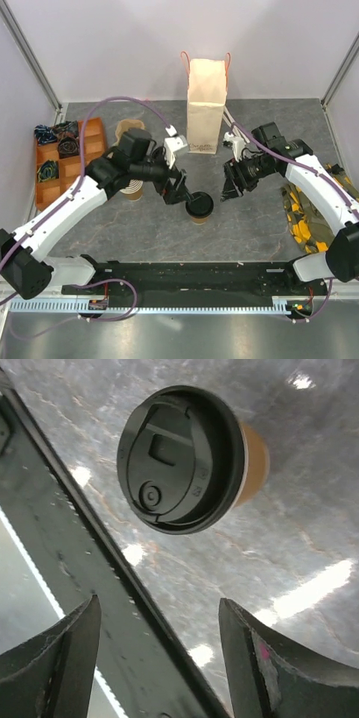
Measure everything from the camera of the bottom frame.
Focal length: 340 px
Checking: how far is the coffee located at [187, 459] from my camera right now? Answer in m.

I'd say 0.192 m.

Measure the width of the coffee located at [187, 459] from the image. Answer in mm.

81 mm, roughly.

